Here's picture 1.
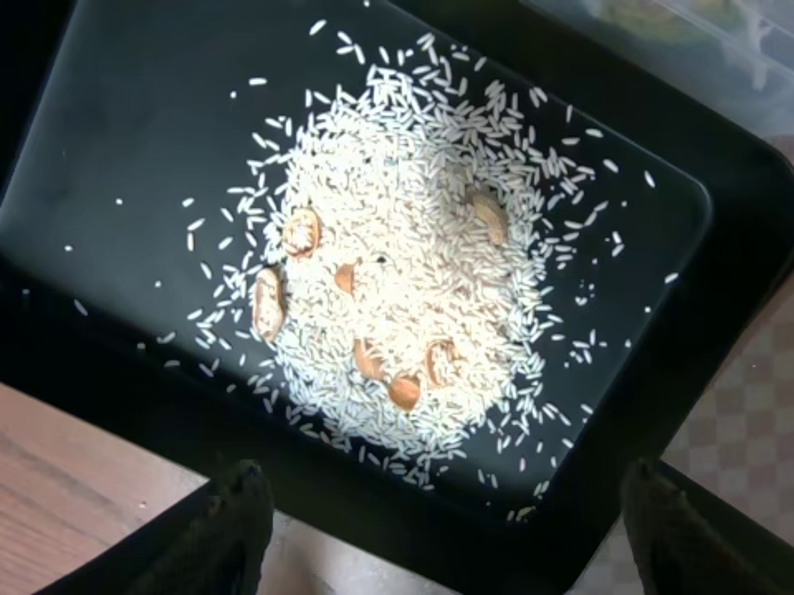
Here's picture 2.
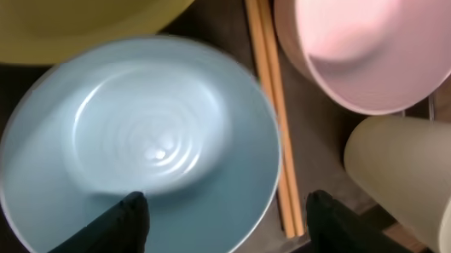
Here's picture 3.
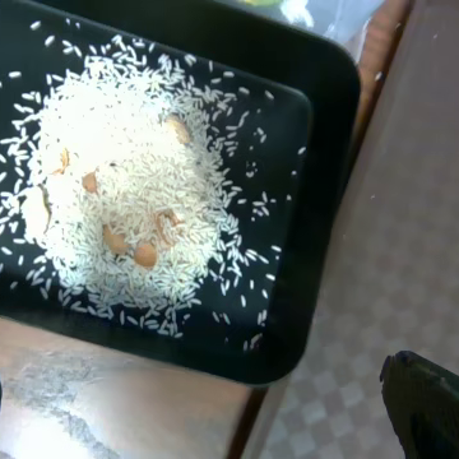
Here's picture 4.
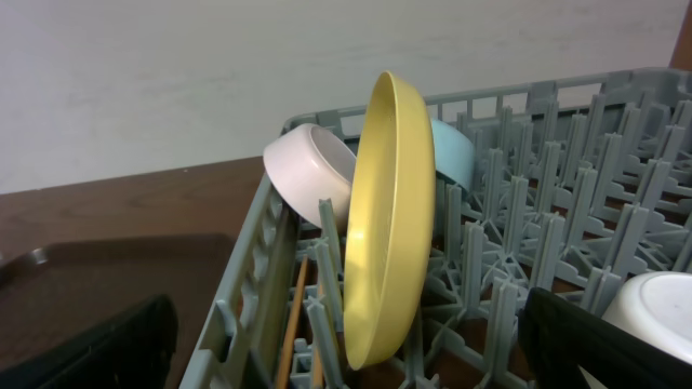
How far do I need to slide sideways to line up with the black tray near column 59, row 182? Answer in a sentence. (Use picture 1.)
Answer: The sideways correction needed to align the end effector with the black tray near column 59, row 182 is 0.147m left.
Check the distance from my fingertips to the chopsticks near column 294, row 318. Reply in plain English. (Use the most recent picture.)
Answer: Distance from the fingertips to the chopsticks near column 294, row 318: 0.206m.
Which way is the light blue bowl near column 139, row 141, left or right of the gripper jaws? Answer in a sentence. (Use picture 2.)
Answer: With respect to the fingers, the light blue bowl near column 139, row 141 is located on the left.
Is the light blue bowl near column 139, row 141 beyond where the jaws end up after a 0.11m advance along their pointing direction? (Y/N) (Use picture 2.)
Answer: N
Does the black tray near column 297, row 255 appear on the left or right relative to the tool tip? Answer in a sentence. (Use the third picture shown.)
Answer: In the photo, the black tray near column 297, row 255 is found to the right of the gripper.
